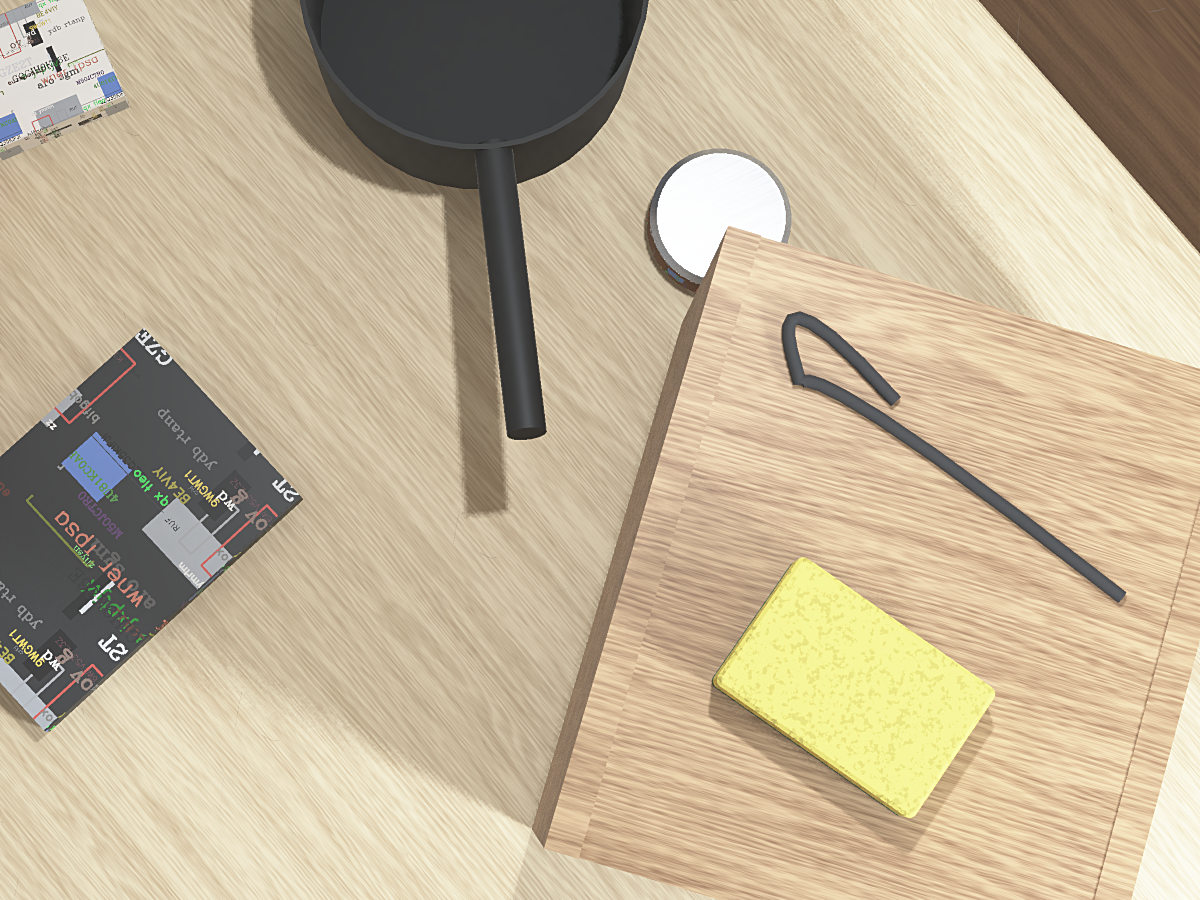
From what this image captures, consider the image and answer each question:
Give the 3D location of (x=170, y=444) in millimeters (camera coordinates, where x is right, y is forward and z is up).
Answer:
(-253, 1481, 3)

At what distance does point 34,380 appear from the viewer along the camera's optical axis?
4.920ft

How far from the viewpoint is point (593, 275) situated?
4.997 ft

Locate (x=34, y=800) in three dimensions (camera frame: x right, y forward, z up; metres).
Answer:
(-0.331, 1.471, -0.205)

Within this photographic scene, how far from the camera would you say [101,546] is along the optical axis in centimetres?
147.2

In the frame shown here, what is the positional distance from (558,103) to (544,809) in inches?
17.34

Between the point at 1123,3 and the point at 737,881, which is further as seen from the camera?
the point at 1123,3

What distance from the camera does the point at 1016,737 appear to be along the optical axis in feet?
3.984

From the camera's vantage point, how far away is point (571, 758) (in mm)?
1202

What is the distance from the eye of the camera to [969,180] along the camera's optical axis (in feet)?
5.056

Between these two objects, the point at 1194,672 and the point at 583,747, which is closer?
the point at 583,747

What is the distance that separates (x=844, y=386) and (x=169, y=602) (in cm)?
45.9

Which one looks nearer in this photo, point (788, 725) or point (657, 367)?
point (788, 725)

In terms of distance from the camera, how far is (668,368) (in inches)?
59.71

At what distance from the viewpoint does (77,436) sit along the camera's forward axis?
1479 millimetres

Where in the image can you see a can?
(708, 208)

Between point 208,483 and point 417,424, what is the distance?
12.9 cm

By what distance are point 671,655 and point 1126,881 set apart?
24.4 centimetres
